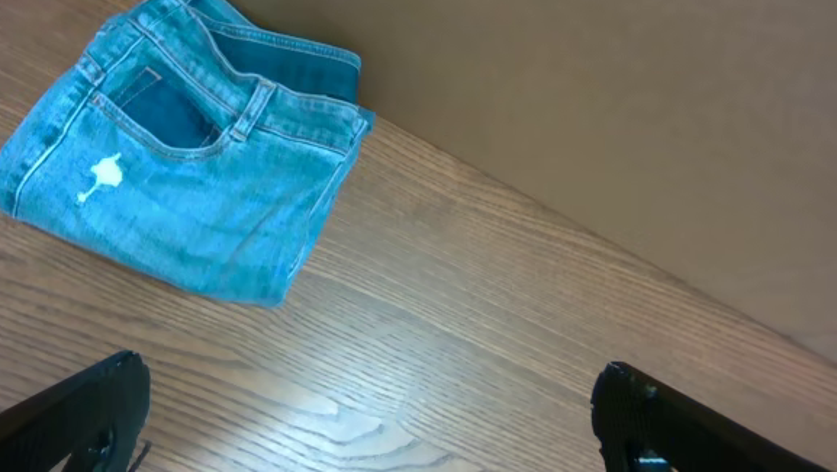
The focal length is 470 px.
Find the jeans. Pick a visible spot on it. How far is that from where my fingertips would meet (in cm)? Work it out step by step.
Where the fingertips would meet: at (369, 378), depth ≈ 9.5 cm
Jeans: at (177, 157), depth ≈ 34.2 cm
Forward = object depth − fingertip depth = 34.2 − 9.5 = 24.7 cm
Right of the fingertips ≈ -14.2 cm
Down from the fingertips ≈ -7.3 cm
Straight-line distance = √(forward² + right² + down²) = √(24.7² + (-14.2)² + (-7.3)²) = 29.4 cm
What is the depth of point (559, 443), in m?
0.411
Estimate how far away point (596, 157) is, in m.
0.389
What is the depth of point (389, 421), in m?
0.372
